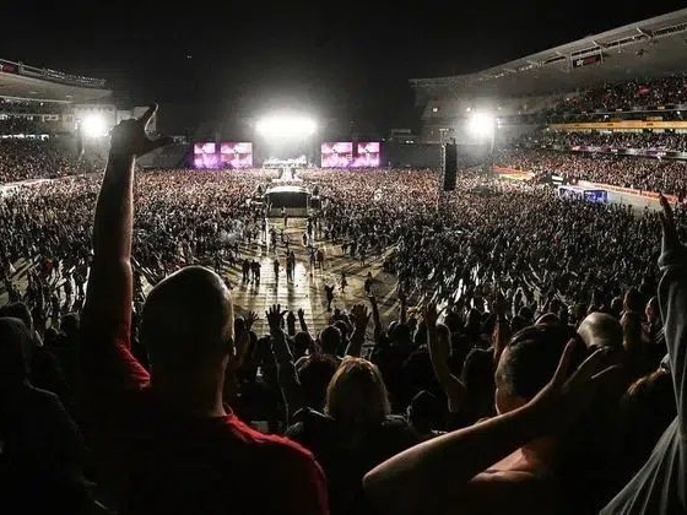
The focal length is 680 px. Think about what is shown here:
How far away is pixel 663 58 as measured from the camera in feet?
167

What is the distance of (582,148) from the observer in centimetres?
5907

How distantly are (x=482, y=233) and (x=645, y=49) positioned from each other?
3071 cm

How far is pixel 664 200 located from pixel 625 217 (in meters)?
27.0

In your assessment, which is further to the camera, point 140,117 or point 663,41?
point 663,41

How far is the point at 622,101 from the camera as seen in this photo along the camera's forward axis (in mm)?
57766

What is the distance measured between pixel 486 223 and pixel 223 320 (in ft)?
93.5

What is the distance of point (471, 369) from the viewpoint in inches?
166

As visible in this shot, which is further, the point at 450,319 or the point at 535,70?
the point at 535,70

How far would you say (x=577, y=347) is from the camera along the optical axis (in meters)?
2.27

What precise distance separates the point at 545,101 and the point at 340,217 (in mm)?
47978

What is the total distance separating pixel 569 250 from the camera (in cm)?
2149

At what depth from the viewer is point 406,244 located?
86.9 ft

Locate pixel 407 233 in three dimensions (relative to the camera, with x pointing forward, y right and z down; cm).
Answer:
(2897, 272, -101)

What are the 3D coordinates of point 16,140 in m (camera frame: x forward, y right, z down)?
(62.82, -30.91, -11.08)

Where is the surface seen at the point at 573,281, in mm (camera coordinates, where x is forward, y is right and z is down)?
(16777, 5581, 582)

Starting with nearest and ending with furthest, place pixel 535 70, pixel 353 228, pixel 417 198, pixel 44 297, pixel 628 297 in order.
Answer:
1. pixel 628 297
2. pixel 44 297
3. pixel 353 228
4. pixel 417 198
5. pixel 535 70

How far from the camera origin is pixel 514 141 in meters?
77.4

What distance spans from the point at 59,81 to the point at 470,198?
160ft

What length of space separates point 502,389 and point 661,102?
55774 mm

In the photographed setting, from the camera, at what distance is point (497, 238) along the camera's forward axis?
2442 cm

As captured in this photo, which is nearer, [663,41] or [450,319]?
[450,319]

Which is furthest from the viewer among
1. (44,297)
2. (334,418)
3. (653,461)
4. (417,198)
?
(417,198)
